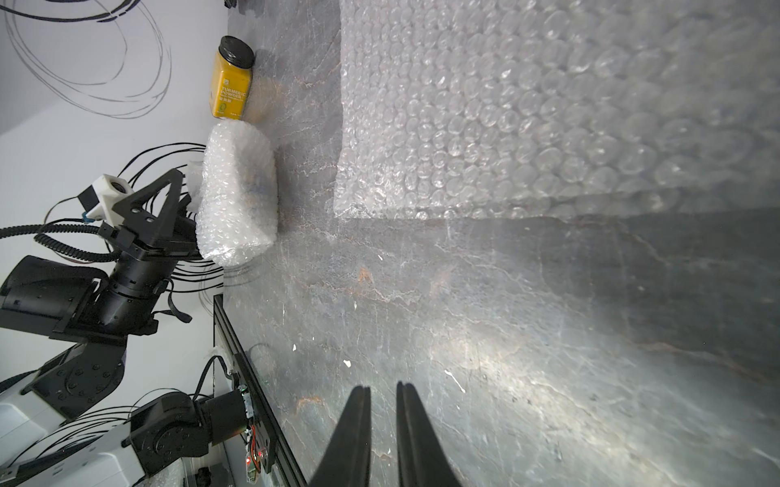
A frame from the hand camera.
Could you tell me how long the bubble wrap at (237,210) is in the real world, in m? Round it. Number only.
0.15
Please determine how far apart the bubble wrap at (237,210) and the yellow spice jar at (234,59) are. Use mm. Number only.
228
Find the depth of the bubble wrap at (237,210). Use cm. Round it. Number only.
28
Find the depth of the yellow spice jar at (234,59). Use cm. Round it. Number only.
37
